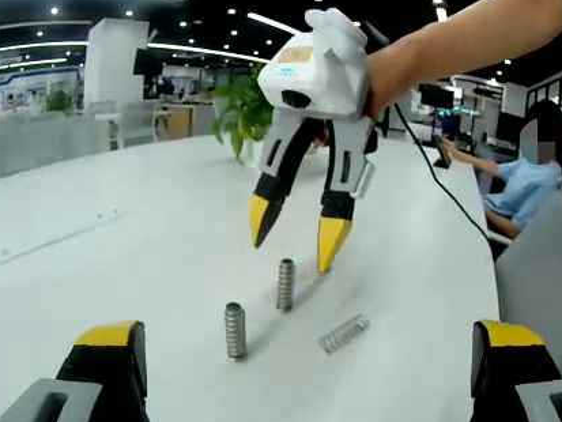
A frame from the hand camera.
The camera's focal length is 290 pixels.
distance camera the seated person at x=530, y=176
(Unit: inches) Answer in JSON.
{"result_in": 31.2}
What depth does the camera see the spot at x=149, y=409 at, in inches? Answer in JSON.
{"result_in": 6.4}
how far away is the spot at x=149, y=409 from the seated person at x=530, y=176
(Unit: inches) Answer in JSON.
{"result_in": 49.5}
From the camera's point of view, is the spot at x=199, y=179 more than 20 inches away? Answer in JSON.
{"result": true}
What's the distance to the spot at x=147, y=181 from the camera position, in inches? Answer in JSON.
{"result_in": 25.4}
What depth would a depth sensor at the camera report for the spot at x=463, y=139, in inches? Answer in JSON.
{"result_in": 156.6}
